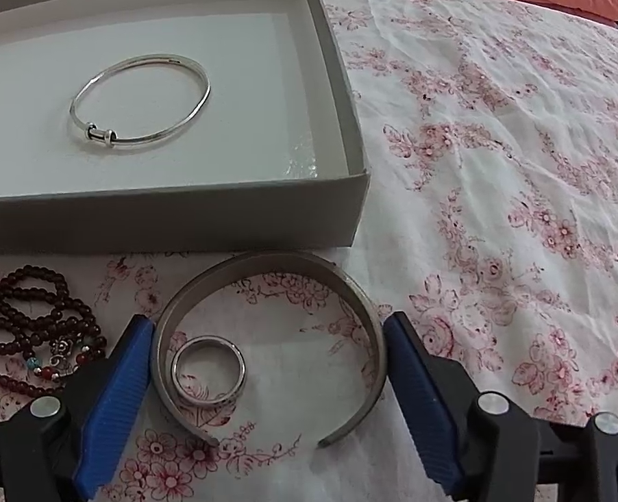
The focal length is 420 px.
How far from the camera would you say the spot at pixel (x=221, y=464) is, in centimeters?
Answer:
~10.5 centimeters
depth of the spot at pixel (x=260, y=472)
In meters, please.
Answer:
~0.105 meters
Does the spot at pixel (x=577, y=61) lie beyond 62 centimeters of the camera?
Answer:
No
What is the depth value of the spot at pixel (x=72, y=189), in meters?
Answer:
~0.152 meters
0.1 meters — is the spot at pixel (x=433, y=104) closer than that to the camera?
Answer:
No
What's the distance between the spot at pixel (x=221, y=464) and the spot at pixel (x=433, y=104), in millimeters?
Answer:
~183 millimeters
